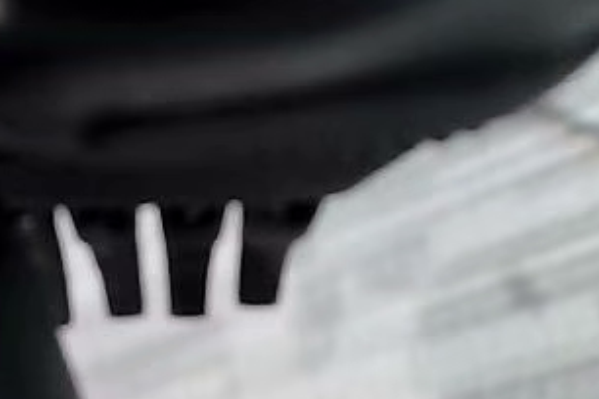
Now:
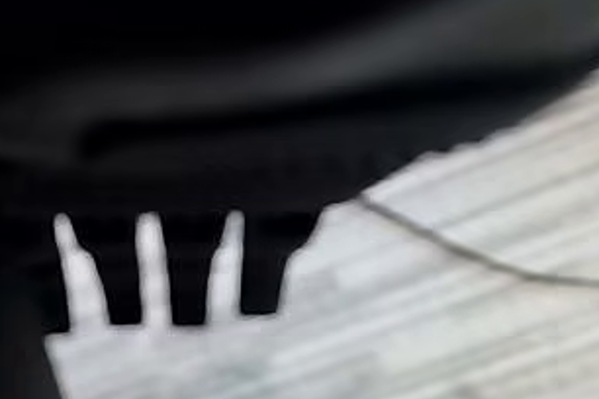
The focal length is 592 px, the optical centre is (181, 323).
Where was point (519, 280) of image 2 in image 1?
out of view
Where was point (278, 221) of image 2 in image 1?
on the gripper
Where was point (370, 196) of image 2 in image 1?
hidden
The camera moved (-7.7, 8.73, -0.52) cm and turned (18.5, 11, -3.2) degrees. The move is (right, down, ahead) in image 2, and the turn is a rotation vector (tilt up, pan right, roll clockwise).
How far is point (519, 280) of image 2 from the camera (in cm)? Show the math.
Same point in image 1: out of view, so can't triangulate
Estimated depth ≈ 58.1 cm
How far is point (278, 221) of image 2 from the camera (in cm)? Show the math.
Same point in image 1: it moves with the camera, so can't triangulate
Estimated depth ≈ 10.6 cm
